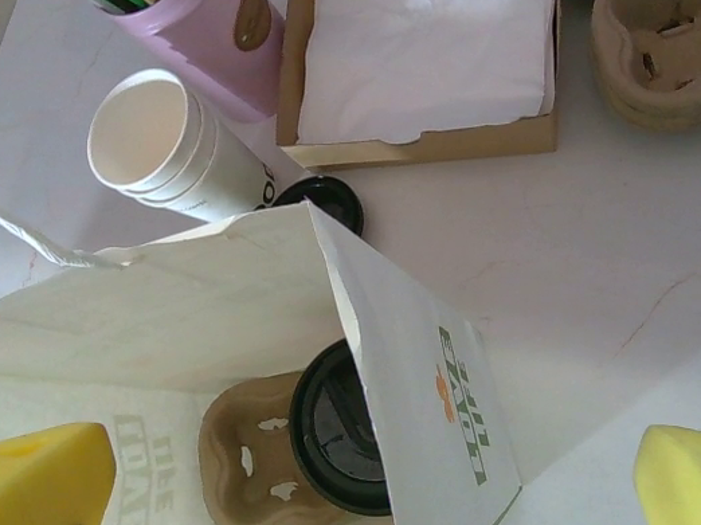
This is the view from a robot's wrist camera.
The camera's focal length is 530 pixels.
Any idea how far the point at (x=116, y=402) is from the open paper bag at (x=180, y=309)?
[A] 126 millimeters
[B] 283 millimeters
[C] 188 millimeters
[D] 424 millimeters
Answer: A
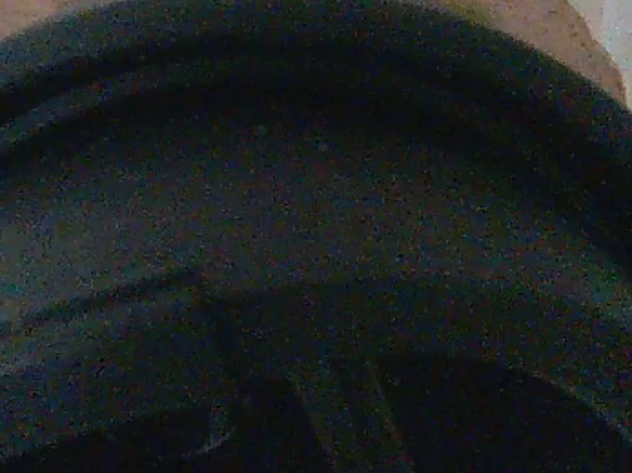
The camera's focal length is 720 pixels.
Any idea how far the black-lidded cream paper cup at (x=243, y=279) is from the point at (x=26, y=381)? Roughly is fine.
Answer: 15 millimeters
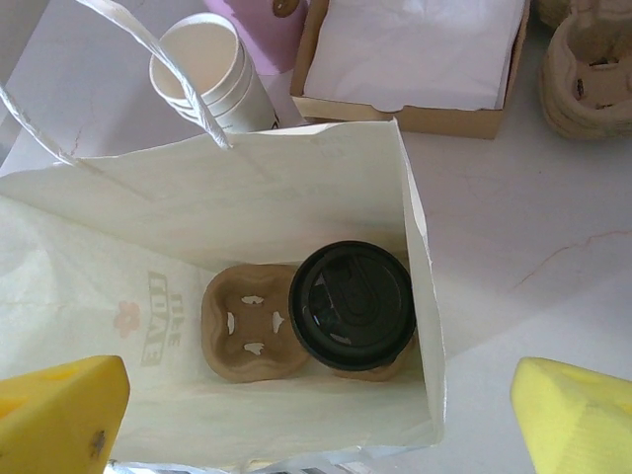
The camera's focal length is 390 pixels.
Any idea how far the cardboard carrier at (x=247, y=321) is from the coffee cup at (x=351, y=304)?
[A] 98 millimeters
[B] 175 millimeters
Answer: B
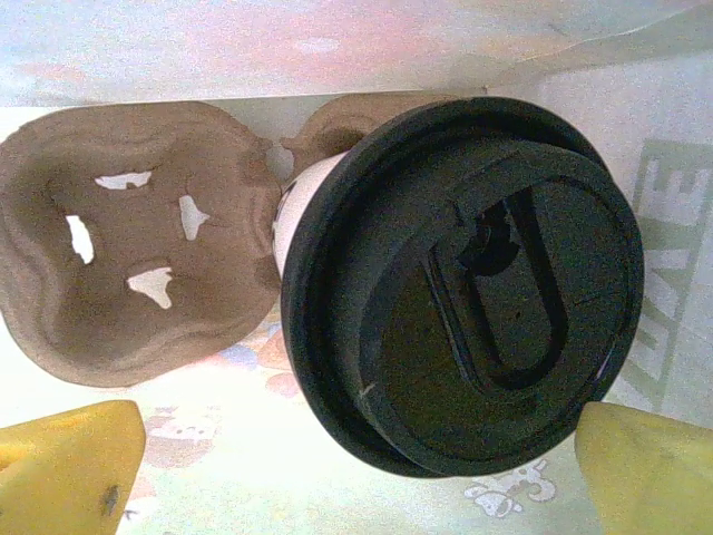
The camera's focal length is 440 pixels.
Any idea how far the point at (x=427, y=271) is from the pulp carrier at (x=146, y=234)?
[A] 81 millimeters
[B] 346 millimeters
[C] 714 millimeters
[D] 168 millimeters
Answer: D
